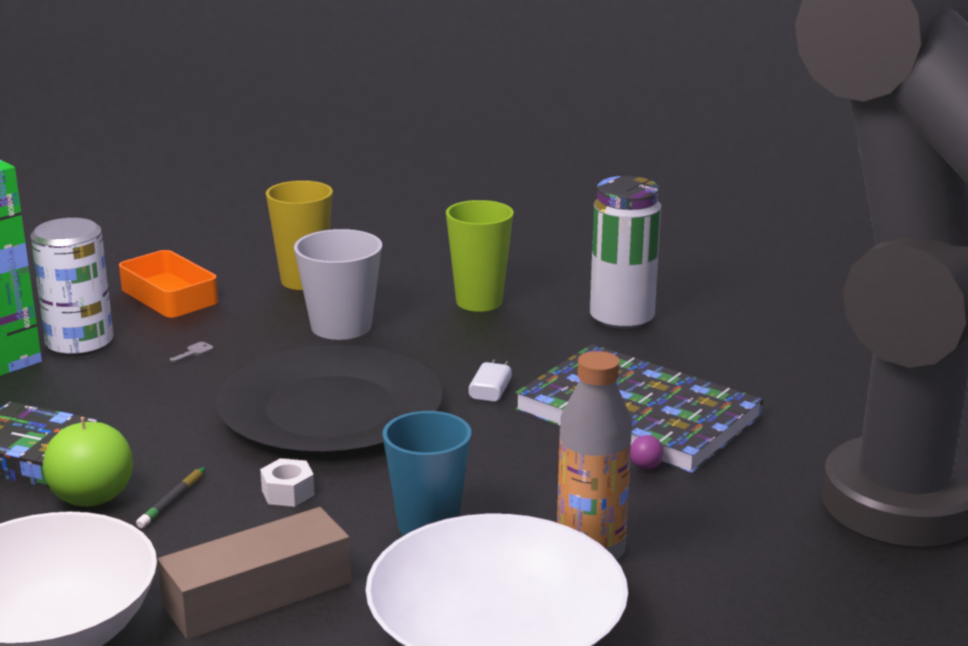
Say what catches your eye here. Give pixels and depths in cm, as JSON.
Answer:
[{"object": "ball", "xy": [646, 451], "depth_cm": 123.6}, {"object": "cup", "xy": [340, 282], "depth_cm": 144.2}]

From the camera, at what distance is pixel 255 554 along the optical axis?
3.493 feet

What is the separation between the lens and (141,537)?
106.5 centimetres

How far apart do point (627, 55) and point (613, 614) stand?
5.235 feet

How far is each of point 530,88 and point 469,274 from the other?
32.76 inches

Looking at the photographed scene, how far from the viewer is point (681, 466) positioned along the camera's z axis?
1254mm

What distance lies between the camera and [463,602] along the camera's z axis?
1.07 m

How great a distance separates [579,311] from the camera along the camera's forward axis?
5.062ft

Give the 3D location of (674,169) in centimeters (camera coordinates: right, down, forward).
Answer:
(25.1, -20.2, 194.8)

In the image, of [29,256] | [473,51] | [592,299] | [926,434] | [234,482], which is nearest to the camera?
[926,434]

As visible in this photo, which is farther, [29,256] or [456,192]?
[456,192]

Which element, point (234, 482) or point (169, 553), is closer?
point (169, 553)

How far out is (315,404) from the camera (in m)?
1.35

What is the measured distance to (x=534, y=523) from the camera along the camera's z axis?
1114mm

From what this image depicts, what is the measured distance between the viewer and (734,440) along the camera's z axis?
1.30 meters

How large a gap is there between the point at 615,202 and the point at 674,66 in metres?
1.02

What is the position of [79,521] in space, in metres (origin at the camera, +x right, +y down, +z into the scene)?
(-0.300, 0.147, 1.092)

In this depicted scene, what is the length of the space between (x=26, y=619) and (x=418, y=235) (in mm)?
789
